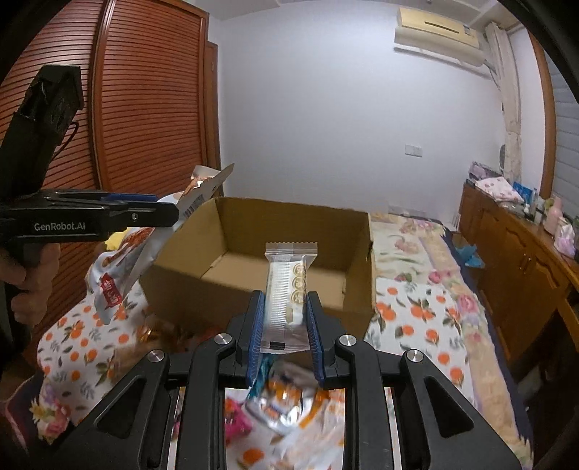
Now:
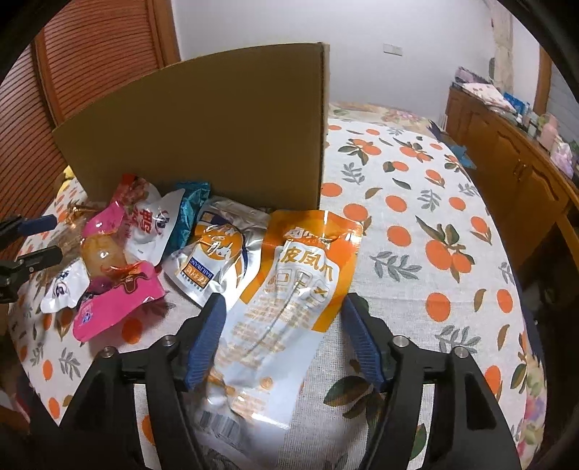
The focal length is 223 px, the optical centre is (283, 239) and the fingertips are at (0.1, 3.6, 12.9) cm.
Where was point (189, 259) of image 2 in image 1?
[268, 404]
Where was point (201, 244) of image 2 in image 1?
[277, 396]
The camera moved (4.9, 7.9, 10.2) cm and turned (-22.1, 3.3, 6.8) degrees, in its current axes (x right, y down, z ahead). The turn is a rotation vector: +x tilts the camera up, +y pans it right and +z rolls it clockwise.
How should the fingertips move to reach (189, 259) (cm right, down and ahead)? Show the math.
Same point in image 1: (268, 404)
Lens distortion: too large to triangulate
Depth by eye ≈ 13.6 cm
Right of the camera ≈ -6.1 cm
Down from the camera ≈ 1.3 cm
From the fingertips = (right, down, depth) - fingertips = (-6.1, 1.3, 13.6) - (0.1, 3.6, 12.9) = (-6.2, -2.3, 0.7) cm
Between the fingers? no
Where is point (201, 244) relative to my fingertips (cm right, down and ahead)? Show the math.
Same point in image 1: (277, 396)
Lens distortion: too large to triangulate
Depth by eye ≈ 14.1 cm
Right of the camera ≈ -5.4 cm
Down from the camera ≈ 0.3 cm
From the fingertips = (right, down, depth) - fingertips = (-5.4, 0.3, 14.1) - (0.1, 3.6, 12.9) = (-5.5, -3.3, 1.2) cm
Between the fingers? no
